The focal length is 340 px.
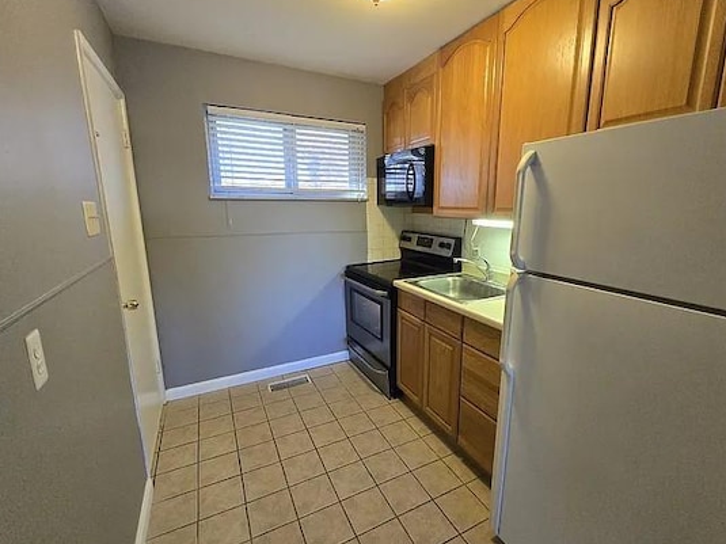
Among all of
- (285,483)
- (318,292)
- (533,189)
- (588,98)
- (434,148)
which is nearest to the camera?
(533,189)

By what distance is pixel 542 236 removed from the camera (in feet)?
3.60

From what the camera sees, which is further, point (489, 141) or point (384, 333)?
point (384, 333)

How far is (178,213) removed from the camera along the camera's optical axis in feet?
8.02

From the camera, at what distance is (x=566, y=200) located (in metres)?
1.01

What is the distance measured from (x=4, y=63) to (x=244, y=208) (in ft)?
5.83

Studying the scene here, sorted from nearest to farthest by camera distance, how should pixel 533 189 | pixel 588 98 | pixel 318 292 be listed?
pixel 533 189
pixel 588 98
pixel 318 292

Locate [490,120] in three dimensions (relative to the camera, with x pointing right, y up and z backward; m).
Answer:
(0.72, 0.85, -1.85)

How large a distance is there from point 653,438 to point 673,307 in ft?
1.15

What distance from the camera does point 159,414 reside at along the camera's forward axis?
2.39 metres

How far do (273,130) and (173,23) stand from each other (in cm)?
82

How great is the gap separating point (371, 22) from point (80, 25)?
1.36m

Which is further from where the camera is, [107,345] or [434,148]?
[434,148]

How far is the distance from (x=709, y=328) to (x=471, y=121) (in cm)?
163

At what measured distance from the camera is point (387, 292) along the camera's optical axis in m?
2.42

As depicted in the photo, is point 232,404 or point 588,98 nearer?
point 588,98

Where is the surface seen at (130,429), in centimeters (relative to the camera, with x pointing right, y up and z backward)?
(-104, -71, -157)

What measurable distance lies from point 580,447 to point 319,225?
233 cm

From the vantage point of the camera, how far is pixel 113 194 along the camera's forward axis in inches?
70.2

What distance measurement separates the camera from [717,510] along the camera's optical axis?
72 centimetres

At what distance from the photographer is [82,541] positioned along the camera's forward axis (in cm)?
97

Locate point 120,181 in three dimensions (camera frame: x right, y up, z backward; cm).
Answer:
(-135, 51, -196)

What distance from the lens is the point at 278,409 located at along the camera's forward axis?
97.9 inches
